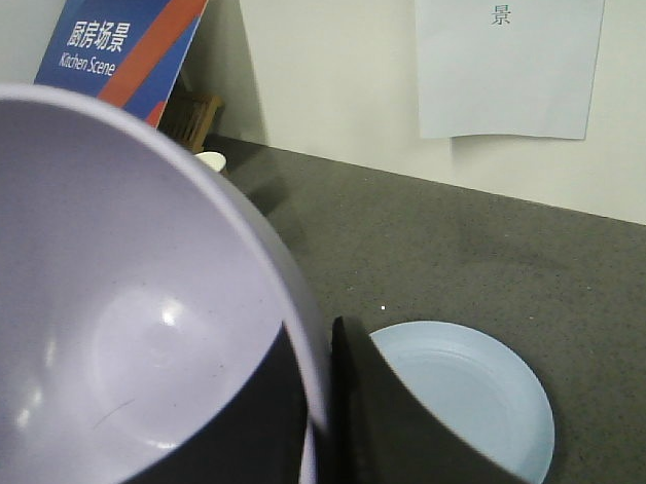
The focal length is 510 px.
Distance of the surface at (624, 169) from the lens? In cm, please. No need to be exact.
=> around 63 cm
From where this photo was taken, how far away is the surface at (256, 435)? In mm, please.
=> around 69 mm
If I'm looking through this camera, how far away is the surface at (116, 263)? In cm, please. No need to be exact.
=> around 16 cm
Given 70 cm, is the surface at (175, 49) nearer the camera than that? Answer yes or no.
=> no
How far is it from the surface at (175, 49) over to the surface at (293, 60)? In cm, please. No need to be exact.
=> around 20 cm
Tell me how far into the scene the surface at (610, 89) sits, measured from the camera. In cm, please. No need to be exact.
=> around 59 cm
